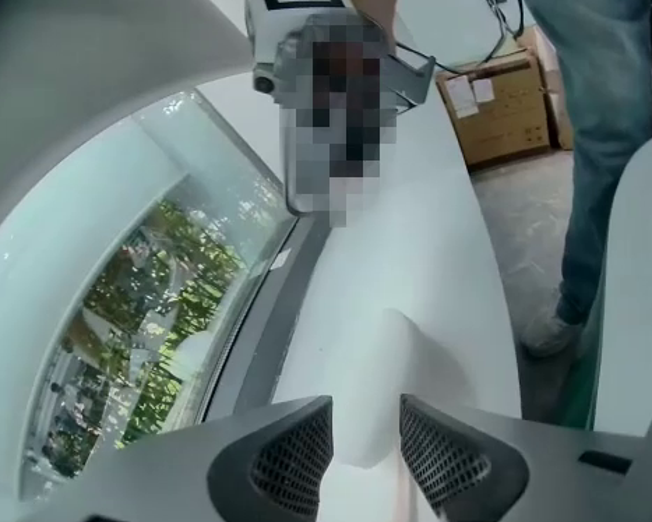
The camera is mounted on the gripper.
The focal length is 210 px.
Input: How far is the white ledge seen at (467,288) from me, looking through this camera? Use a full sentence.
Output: The depth of the white ledge seen at (467,288) is 189 millimetres.
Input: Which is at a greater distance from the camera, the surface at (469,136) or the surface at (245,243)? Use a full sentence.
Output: Of the surface at (469,136) and the surface at (245,243), the one farther from the camera is the surface at (469,136).
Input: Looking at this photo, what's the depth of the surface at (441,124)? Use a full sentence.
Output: The distance between the lens and the surface at (441,124) is 332 millimetres.
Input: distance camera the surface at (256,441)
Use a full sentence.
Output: From the viewpoint of this photo, the surface at (256,441) is 57 millimetres away.
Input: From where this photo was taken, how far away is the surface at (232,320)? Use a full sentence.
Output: In this image, the depth of the surface at (232,320) is roughly 371 millimetres.
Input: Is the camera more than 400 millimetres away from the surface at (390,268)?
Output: no
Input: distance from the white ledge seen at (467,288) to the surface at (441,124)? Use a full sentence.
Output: Taking depth into account, the white ledge seen at (467,288) and the surface at (441,124) are 327 millimetres apart.
